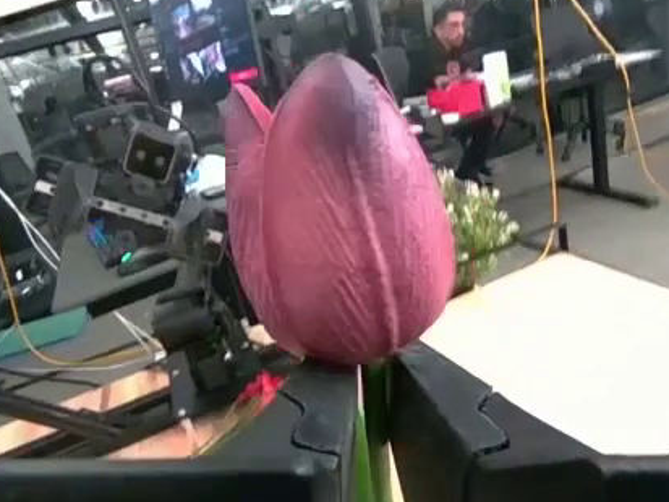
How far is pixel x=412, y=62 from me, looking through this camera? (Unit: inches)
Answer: I'd estimate 133.8 in.
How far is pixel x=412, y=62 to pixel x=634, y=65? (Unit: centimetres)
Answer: Roughly 129.6 cm.
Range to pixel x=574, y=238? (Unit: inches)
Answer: 106.9 in.
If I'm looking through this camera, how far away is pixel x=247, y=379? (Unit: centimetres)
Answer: Around 68.7 cm.
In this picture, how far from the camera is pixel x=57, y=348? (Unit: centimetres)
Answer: Depth: 308.9 cm.
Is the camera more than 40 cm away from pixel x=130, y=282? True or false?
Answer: True
